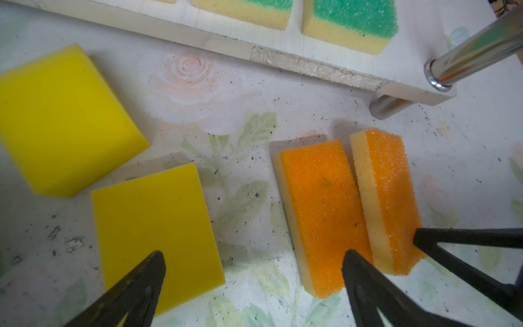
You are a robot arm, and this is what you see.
If the image were mistakenly rotated 180 degrees, which side of centre would the yellow sponge @ <149, 211> land on, left or right? -> right
After a vertical cut through the gripper's center, which piece, right or left, should I keep to get rid of the yellow sponge @ <149, 211>? -> right
